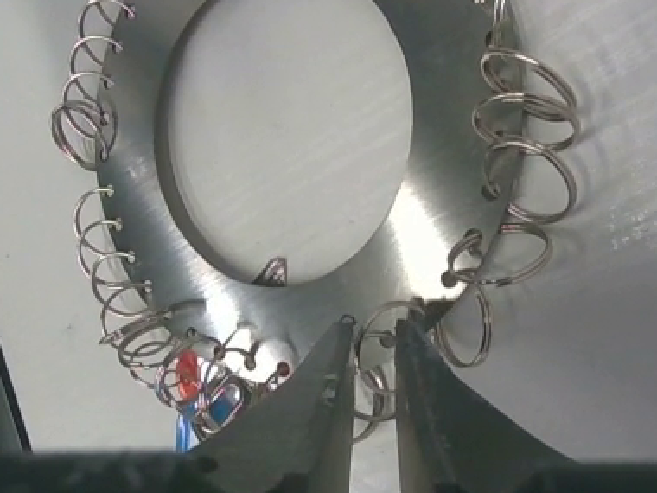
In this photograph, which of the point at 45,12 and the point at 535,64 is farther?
the point at 45,12

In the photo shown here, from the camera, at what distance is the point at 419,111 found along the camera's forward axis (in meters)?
0.162

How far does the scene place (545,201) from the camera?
0.147 meters

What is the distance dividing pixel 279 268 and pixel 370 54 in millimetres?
63

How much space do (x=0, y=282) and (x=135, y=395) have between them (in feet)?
0.269

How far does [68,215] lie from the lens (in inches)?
9.48

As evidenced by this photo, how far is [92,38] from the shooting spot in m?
0.226

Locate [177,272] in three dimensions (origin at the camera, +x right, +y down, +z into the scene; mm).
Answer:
(-46, 8, 209)

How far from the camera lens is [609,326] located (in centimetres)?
14.0

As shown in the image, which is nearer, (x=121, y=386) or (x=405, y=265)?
(x=405, y=265)

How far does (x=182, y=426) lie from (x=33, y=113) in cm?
12.5

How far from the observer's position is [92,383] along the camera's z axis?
23.7 centimetres

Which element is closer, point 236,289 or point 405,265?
point 405,265

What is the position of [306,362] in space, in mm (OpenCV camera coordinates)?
(-4, 20, 118)

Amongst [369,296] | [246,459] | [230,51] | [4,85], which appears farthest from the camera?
[4,85]

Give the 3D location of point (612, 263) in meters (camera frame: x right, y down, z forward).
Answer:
(0.060, 0.004, 0.139)

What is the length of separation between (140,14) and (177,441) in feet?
0.436

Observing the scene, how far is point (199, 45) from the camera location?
0.202 metres

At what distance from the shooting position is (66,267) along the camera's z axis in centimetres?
24.2

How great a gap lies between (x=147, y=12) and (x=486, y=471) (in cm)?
18.5

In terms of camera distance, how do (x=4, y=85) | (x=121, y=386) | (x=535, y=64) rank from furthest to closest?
(x=4, y=85) > (x=121, y=386) > (x=535, y=64)

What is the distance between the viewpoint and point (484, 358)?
0.156 m

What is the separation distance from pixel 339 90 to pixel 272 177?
3.1 cm
